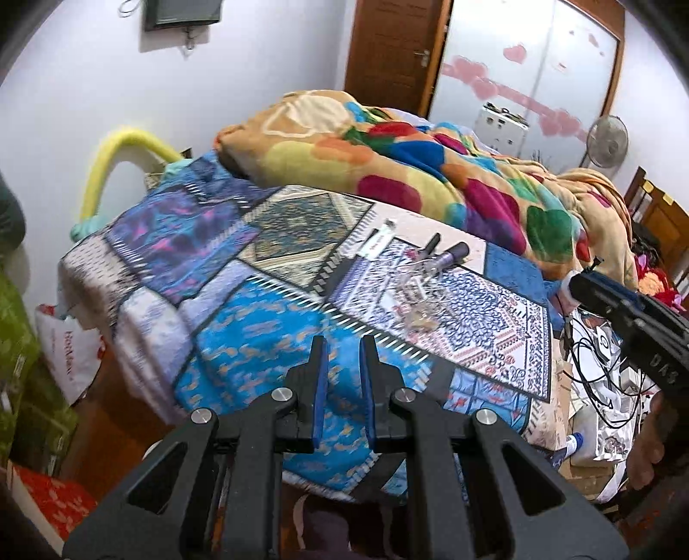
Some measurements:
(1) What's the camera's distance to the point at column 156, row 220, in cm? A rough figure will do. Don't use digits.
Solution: thirty-five centimetres
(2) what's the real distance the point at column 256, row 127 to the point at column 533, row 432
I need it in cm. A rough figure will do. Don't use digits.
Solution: eighty-five centimetres
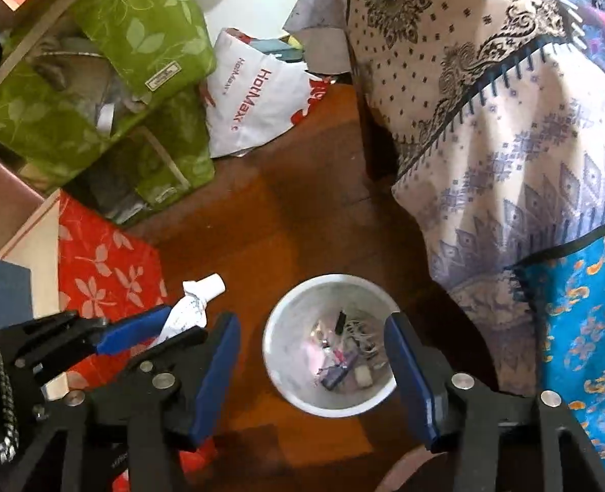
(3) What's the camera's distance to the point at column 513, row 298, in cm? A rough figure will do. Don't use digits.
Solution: nineteen centimetres
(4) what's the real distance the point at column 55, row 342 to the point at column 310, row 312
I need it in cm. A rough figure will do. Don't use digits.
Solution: thirty-nine centimetres
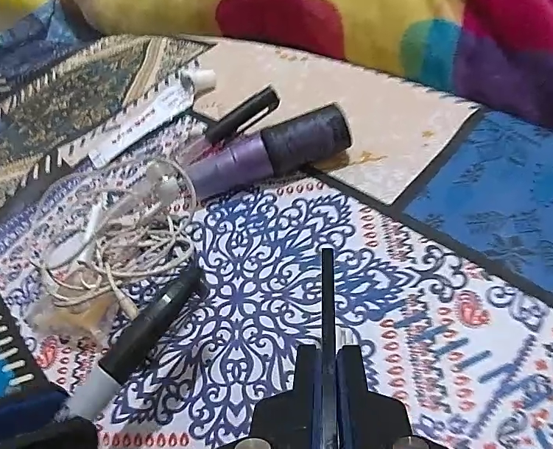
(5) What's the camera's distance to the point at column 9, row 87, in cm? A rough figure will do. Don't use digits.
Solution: forty centimetres
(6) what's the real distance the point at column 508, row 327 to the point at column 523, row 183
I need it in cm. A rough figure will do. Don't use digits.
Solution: nine centimetres
